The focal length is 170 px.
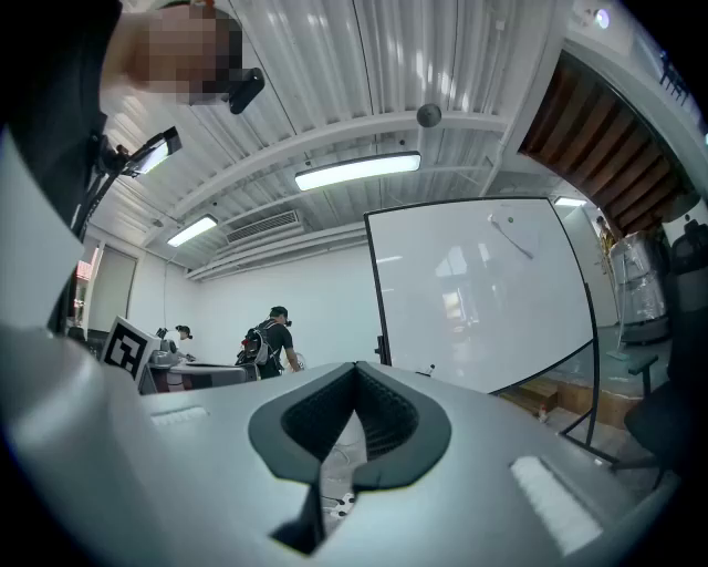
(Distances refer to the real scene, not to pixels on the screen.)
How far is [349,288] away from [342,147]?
1.873 m

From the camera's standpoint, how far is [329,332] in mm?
2452

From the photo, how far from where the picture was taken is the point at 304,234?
242.1 centimetres

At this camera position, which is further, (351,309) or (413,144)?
(351,309)

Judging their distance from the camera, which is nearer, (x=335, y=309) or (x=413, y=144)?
(x=413, y=144)

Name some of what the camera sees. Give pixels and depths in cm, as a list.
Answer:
- whiteboard [487, 287]: 60.3 cm

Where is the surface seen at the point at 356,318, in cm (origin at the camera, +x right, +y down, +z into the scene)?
(1.8, 56.3, 243.4)

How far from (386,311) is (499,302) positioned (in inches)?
19.36

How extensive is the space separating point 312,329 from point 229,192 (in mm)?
2282

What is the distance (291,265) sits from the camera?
114.60 inches

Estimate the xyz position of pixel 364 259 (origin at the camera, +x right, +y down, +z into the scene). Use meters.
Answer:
(0.144, -0.333, 2.668)

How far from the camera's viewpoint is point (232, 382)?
0.167 meters

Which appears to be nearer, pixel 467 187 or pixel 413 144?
pixel 413 144

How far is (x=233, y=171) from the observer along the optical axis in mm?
1303

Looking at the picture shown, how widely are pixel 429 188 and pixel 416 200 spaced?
0.281m

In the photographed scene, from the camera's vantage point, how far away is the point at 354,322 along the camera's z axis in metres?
2.423

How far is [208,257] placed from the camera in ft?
9.467

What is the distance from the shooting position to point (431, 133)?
131.2 centimetres
